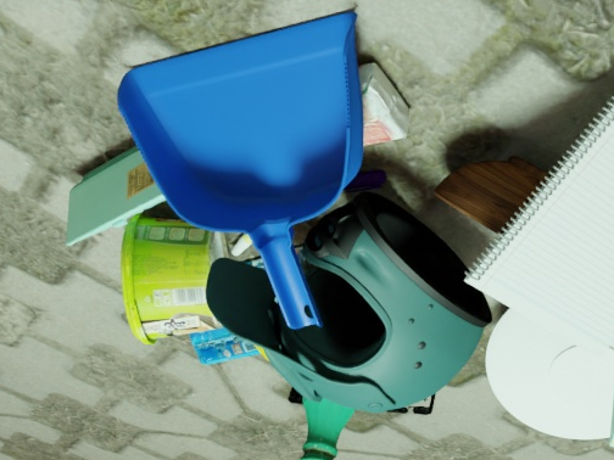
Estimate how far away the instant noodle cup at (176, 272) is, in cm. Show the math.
Edge pixels: (147, 215), (147, 344)
True size ≈ 14.3 cm
Size in the image = 344 - 215 = 129 px
Focal length ≈ 1120 px
Depth = focal length * true size / size in the image = 1120 * 14.3 / 129 = 124.2 cm
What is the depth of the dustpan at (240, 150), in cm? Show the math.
Edge pixels: (294, 24), (294, 330)
True size ≈ 26.9 cm
Size in the image = 330 - 24 = 306 px
Depth = focal length * true size / size in the image = 1120 * 26.9 / 306 = 98.5 cm
